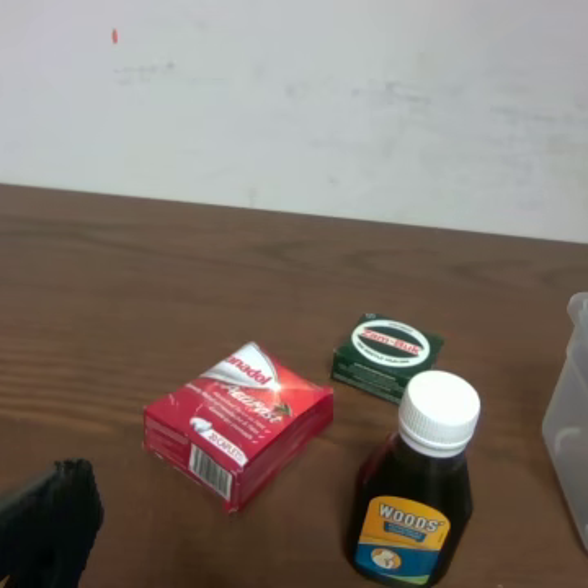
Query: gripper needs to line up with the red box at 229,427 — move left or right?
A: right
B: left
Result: B
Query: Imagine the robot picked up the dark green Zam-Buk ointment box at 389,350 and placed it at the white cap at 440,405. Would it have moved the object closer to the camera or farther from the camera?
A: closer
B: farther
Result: A
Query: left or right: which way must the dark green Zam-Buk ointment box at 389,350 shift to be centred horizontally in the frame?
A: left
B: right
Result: A
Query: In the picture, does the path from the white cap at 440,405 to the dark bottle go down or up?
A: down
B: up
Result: A
